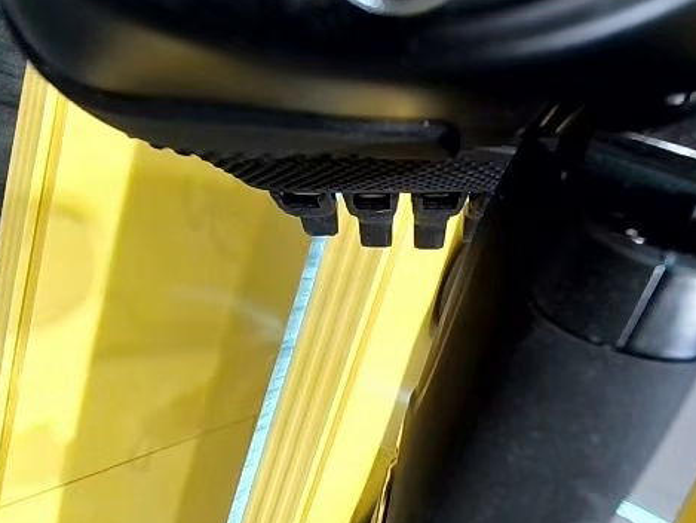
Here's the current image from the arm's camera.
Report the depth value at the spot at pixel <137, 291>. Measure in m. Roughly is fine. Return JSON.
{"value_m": 0.62}

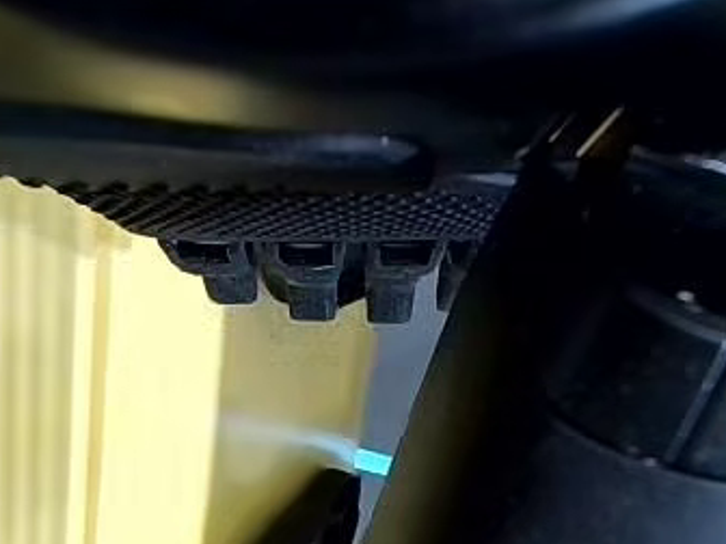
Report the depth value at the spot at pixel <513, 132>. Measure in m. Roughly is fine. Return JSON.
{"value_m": 0.07}

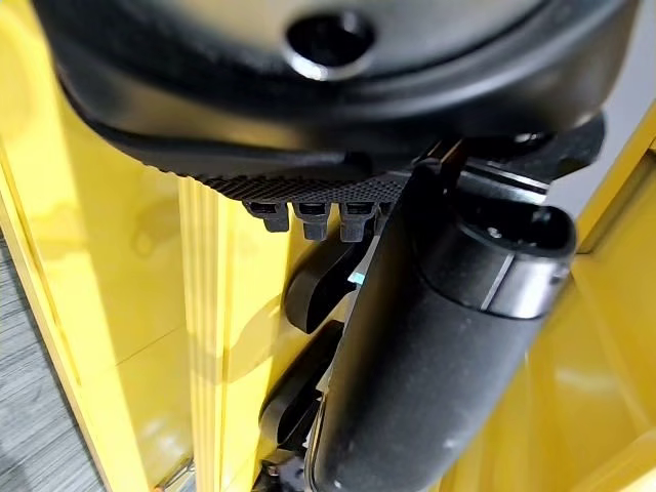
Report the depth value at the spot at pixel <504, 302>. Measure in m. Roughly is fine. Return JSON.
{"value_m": 0.06}

